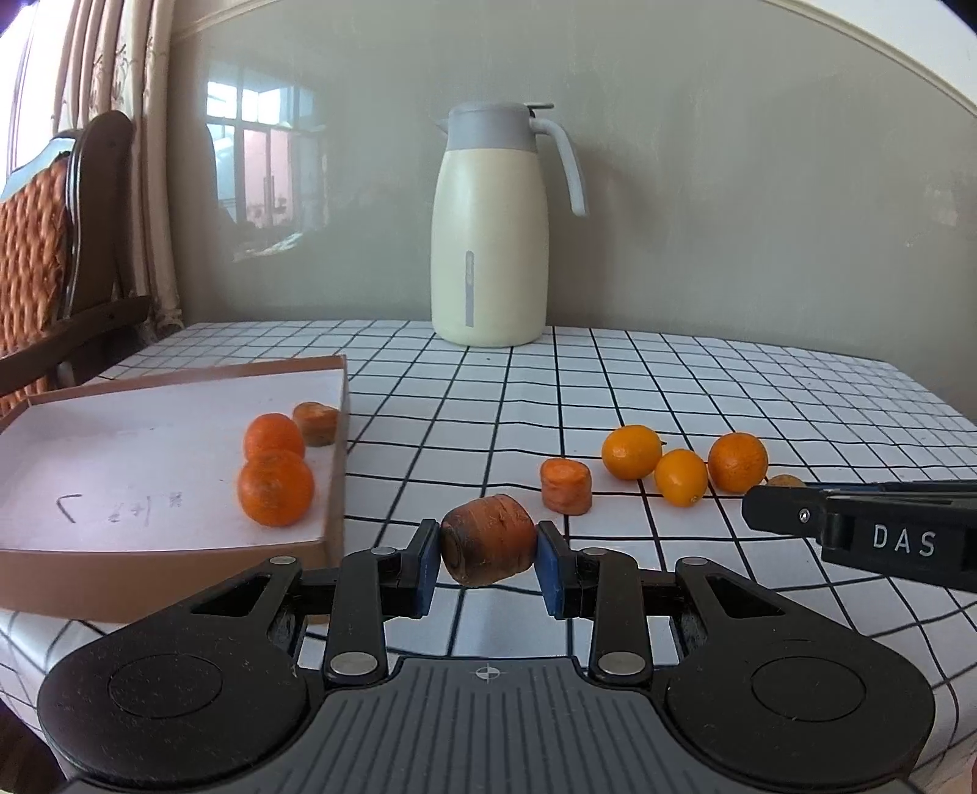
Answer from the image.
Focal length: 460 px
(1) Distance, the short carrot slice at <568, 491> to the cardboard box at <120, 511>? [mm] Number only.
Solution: 271
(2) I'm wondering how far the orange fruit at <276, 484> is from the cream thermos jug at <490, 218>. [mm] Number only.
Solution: 340
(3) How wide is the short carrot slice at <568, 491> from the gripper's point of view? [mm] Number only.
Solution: 27
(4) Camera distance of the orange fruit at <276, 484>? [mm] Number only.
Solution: 206
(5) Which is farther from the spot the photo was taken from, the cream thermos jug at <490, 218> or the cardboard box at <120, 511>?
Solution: cream thermos jug
